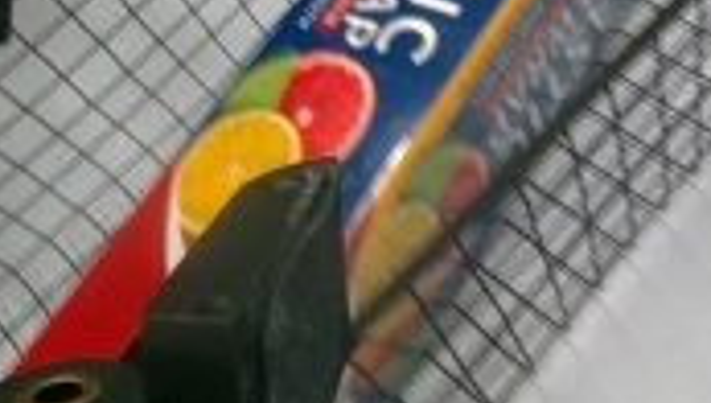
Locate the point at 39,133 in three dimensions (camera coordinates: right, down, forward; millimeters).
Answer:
(-100, -22, 313)

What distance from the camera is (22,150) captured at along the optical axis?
1.021 feet

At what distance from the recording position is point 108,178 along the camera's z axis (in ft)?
0.95

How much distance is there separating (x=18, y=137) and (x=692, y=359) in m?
0.23

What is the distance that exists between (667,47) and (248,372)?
20.1 cm

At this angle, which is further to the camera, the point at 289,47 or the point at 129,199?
the point at 129,199

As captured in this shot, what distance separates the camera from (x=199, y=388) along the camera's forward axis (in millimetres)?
72

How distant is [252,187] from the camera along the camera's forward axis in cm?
9.5

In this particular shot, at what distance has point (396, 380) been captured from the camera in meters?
0.22

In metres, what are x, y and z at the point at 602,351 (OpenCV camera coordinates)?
(0.059, 0.036, 0.206)

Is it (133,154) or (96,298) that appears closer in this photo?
(96,298)

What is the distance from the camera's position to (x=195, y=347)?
0.07 m

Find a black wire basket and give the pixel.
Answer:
(67, 145)

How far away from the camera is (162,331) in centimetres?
7.1

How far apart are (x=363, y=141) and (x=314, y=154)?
11 millimetres

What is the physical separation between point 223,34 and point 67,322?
0.14 m

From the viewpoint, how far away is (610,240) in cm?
21.8
